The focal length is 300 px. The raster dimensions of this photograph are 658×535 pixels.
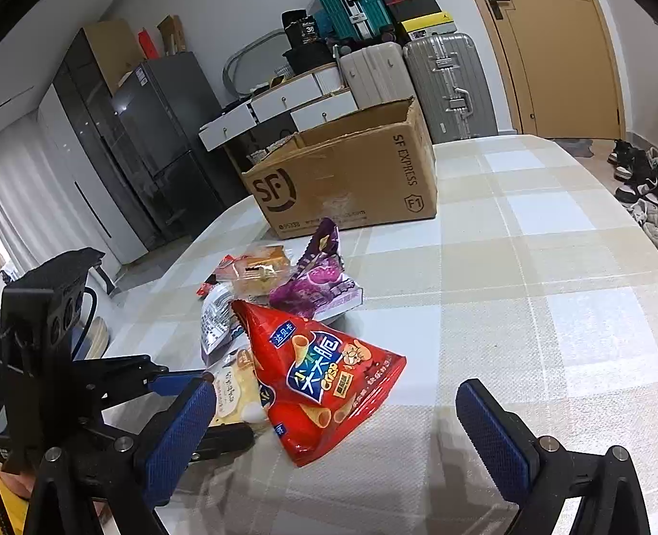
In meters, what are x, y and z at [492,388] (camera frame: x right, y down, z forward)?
(0.090, 0.064, 0.133)

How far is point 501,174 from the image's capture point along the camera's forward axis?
12.80 inches

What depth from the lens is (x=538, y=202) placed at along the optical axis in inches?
9.78

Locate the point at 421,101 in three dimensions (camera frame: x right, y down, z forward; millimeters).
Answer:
(462, -873, 1293)

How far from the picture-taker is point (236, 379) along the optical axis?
183mm

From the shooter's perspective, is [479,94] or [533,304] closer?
[533,304]

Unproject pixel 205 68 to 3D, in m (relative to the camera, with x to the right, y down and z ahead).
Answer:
(-0.991, -1.651, 1.838)

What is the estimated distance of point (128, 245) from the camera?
2.866 metres

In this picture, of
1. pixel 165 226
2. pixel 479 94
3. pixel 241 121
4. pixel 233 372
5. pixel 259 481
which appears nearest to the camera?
pixel 259 481

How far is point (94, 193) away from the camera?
2.435m

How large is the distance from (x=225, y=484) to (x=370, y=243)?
25.5 centimetres

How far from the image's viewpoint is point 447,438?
0.122 meters

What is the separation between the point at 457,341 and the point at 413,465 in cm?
8.2

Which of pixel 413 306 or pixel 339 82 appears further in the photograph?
pixel 339 82

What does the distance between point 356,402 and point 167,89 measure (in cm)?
234.0

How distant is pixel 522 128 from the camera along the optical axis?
5.211ft

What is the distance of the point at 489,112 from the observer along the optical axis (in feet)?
3.954

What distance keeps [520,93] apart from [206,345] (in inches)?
88.45

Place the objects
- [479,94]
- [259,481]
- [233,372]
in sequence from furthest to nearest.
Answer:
[479,94], [233,372], [259,481]

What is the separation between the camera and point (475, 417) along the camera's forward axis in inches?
3.33

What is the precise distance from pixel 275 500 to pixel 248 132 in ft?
6.668

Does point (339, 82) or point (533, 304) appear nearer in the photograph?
point (533, 304)

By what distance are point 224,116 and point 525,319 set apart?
1915 millimetres
